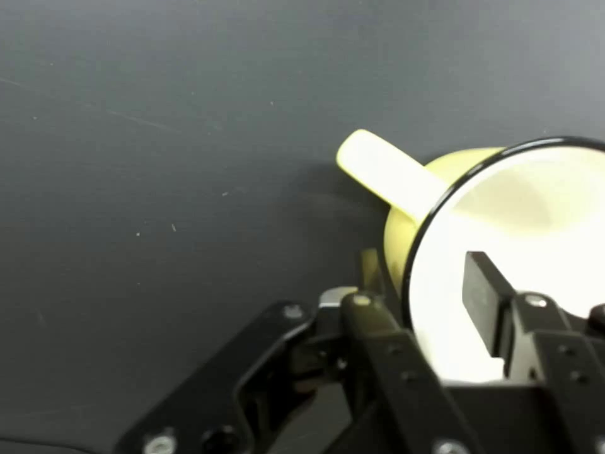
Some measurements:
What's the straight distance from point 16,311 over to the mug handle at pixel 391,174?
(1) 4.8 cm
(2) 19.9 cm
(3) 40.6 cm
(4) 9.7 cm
(2) 19.9 cm
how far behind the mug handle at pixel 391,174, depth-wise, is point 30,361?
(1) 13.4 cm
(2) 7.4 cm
(2) 7.4 cm
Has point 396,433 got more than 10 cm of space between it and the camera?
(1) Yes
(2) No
(2) No
